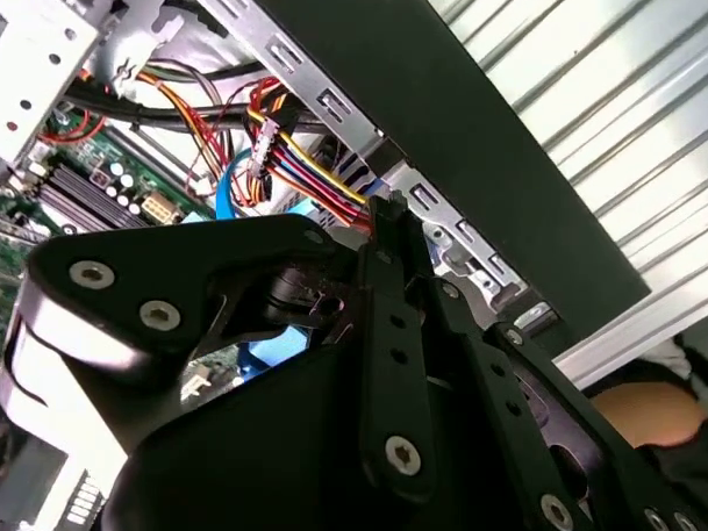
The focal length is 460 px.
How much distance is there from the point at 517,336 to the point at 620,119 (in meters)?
0.289

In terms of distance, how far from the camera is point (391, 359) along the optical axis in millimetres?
82

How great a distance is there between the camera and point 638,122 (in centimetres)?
33.3

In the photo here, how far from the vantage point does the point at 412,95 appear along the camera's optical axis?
0.147 meters

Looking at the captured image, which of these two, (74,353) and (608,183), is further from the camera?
(608,183)

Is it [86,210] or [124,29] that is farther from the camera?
[86,210]

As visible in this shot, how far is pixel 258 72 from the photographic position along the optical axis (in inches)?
11.43

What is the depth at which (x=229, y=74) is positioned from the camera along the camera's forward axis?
0.962ft

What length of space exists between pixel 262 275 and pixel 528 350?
0.068 meters

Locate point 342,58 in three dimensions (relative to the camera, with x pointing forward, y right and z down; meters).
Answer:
(0.140, -0.004, -0.063)

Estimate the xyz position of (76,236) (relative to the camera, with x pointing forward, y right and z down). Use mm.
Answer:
(76, -46, -5)

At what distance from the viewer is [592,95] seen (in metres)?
0.321

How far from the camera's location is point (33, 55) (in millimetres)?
143

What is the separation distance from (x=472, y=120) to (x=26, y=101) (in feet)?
0.486

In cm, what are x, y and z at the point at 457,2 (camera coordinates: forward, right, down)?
(28.5, 6.5, -16.5)

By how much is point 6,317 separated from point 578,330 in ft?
1.377

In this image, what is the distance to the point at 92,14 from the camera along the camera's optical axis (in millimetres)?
224

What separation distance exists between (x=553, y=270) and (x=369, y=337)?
12.8 cm

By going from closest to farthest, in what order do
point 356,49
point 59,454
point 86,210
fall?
point 356,49 → point 86,210 → point 59,454

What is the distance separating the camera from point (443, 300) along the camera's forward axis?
11.9 centimetres

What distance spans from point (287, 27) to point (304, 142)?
0.185m

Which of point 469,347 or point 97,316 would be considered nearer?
point 97,316

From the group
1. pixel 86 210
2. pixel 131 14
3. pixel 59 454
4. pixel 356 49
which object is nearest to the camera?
pixel 356 49
